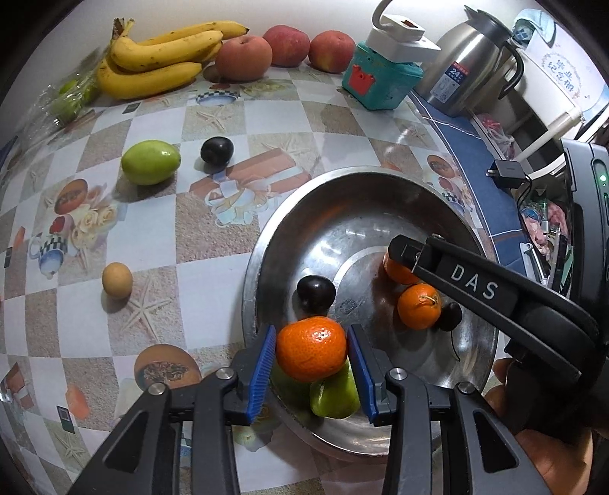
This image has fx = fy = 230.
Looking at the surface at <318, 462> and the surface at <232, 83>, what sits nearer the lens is the surface at <318, 462>.
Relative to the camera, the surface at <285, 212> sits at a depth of 14.9cm.
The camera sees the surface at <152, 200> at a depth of 16.0cm.
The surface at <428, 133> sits 28.3cm from the camera.
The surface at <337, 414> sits 12.0cm from the camera.
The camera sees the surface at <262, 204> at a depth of 18.3cm.
